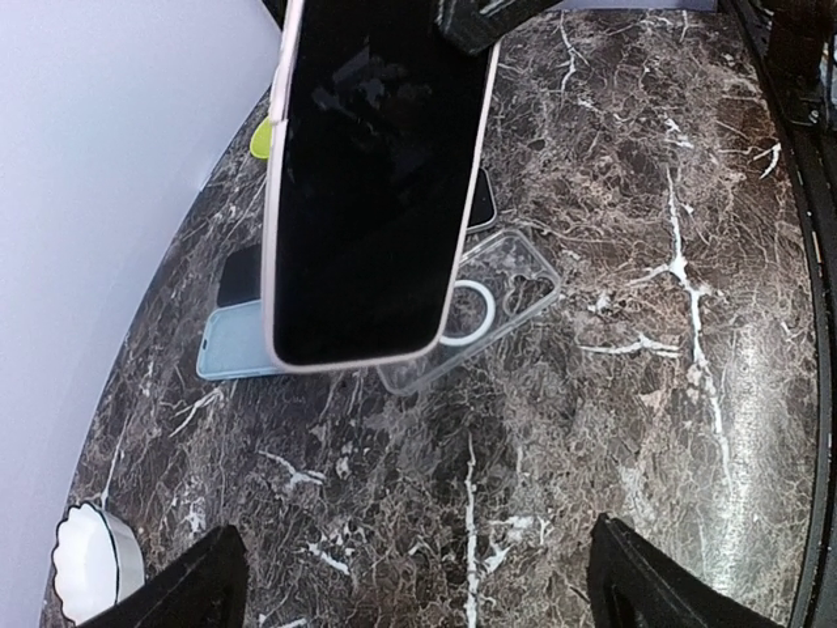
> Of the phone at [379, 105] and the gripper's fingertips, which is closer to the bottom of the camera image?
The gripper's fingertips
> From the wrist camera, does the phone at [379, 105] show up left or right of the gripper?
Left
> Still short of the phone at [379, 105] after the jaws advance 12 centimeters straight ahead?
No
